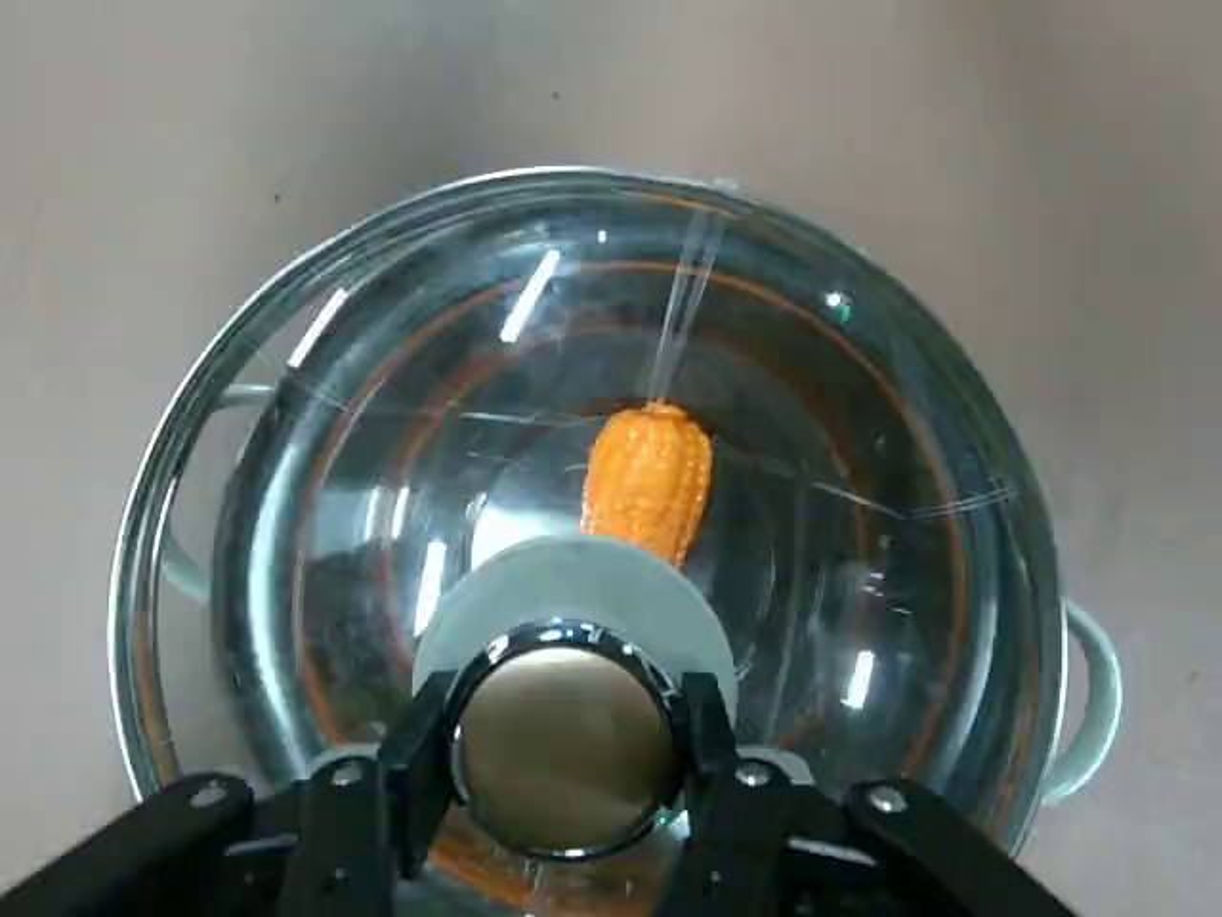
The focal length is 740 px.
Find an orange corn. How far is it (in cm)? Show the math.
Location: (652, 457)
Endpoints: (590, 454), (704, 497)
Size in the image = sqrt((704 - 590)^2 + (497 - 454)^2) = 122 px
Actual size ≈ 4.5 cm
Depth = focal length * actual size / size in the image = 740 * 4.5 / 122 = 27.3 cm
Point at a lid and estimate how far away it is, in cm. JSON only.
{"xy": [440, 363], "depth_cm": 24.7}
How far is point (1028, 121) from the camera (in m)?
0.34
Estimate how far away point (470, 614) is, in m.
0.16
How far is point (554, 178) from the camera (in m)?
0.20
